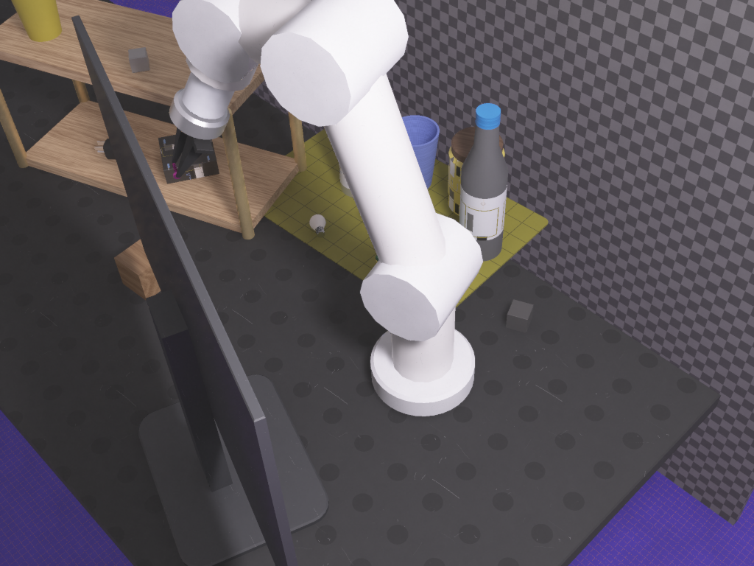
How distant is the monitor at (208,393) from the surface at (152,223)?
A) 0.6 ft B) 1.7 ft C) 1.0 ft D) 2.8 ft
A
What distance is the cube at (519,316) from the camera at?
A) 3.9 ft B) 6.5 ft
A
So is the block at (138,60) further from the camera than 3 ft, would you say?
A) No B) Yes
B
